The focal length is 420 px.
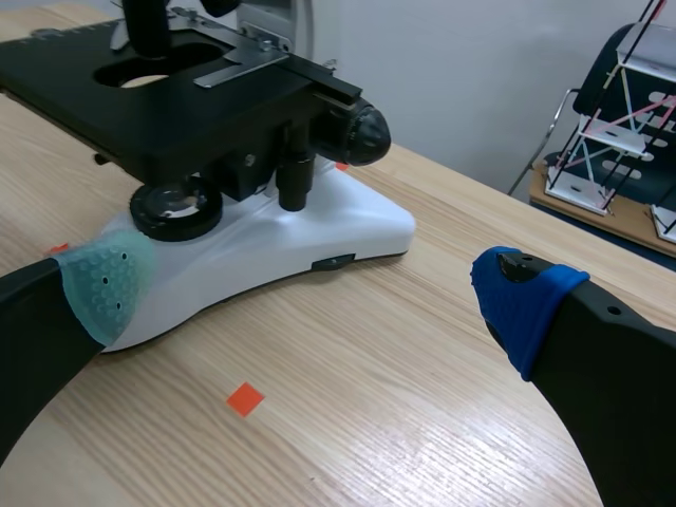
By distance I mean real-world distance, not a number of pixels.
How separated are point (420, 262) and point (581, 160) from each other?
91.2 centimetres

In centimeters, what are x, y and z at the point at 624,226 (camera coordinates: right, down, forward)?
(71.6, -6.4, 104.5)

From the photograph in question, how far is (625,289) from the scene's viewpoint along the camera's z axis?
1.444 ft

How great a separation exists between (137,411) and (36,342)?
229 mm

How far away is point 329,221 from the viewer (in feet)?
1.19

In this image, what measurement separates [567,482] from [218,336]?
0.28 metres

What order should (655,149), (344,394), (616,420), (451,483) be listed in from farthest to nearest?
(655,149) → (344,394) → (451,483) → (616,420)

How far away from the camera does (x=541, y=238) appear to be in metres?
0.48

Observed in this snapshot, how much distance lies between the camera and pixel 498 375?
0.34m

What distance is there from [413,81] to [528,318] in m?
1.38

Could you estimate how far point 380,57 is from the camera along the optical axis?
1.32 meters

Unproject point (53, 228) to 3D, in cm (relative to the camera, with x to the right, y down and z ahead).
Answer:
(-26.8, -2.1, 37.5)

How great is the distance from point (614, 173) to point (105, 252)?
1.27 metres

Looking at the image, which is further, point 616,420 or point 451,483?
point 451,483

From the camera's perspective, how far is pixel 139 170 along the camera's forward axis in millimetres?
178

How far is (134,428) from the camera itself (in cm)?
26.9

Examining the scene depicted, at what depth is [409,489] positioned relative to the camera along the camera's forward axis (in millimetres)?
270

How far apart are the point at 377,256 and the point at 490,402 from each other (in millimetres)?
162

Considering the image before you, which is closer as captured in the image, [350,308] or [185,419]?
[185,419]

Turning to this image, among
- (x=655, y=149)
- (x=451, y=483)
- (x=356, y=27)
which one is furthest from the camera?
(x=356, y=27)

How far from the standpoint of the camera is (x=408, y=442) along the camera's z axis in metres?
0.29

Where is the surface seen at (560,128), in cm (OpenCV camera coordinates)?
(63.9, -36.5, 121.4)

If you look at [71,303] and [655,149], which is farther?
[655,149]
